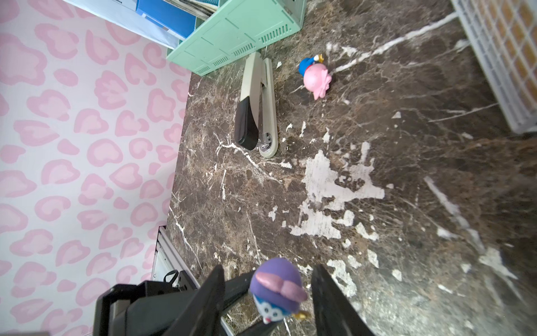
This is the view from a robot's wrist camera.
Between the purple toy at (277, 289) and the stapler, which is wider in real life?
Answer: stapler
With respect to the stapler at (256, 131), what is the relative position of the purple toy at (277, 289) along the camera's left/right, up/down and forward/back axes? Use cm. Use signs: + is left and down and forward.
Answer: -2, 10, -17
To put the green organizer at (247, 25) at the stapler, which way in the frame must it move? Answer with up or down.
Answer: down
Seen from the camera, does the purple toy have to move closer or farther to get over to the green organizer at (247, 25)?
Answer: farther
